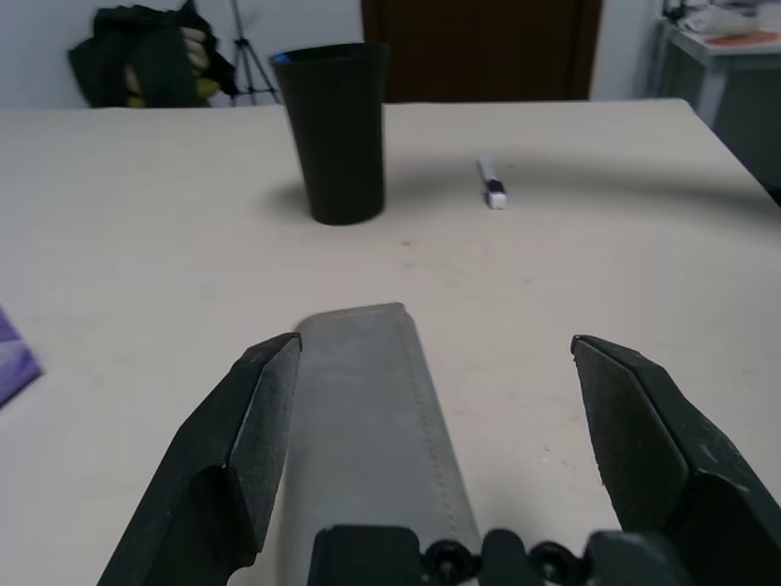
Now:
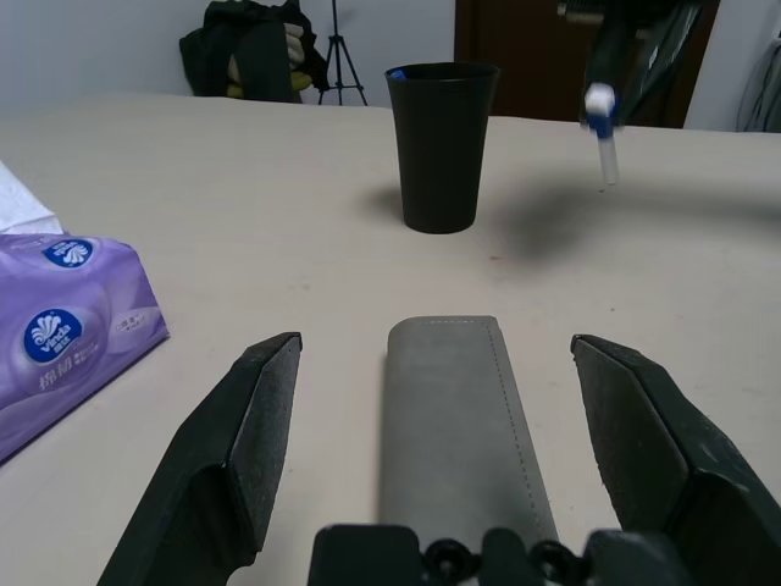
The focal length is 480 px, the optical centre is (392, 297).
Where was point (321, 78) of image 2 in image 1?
[230, 84]
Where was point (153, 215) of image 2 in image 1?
[30, 239]
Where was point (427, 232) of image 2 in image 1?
[336, 224]
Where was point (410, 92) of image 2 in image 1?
[298, 76]
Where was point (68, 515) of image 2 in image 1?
out of view
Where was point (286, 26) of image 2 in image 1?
[183, 30]
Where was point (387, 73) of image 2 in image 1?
[272, 59]
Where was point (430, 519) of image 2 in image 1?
hidden
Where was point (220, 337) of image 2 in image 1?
[106, 365]
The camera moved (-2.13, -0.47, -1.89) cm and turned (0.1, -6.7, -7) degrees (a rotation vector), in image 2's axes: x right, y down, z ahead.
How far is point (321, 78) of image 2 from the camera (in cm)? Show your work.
Match in image 1: (230, 84)
Lens distortion: small
With the camera's turn undone = (230, 84) rotated by (-0.1, 6.7, 7) degrees = (316, 77)
Parallax in x = 316 - 321 = -5 px, too small to triangulate
Estimated depth ≈ 191.0 cm
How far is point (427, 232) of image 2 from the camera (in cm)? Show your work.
Match in image 1: (336, 224)
Lens distortion: small
With the camera's turn undone = (336, 224) rotated by (-0.1, 6.7, 7) degrees = (401, 222)
Parallax in x = 401 - 427 = -26 px
Pixels from centre = 401 - 392 = 9 px
Depth = (focal length * move right - pixels from centre * move ahead) / parallax = (480 * (-2.13) - 9 * (-1.89)) / (-26) = (-1022.4 - (-17.01)) / (-26) = -1005.39 / (-26) = 38.7 cm
